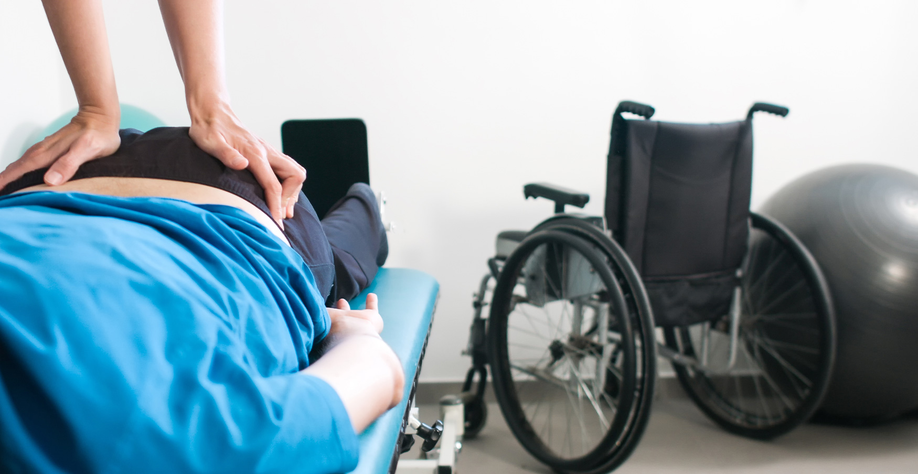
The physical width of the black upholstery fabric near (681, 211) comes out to 0.36 meters.
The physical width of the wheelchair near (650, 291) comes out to 0.78 meters.
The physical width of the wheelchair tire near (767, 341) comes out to 0.56 meters.
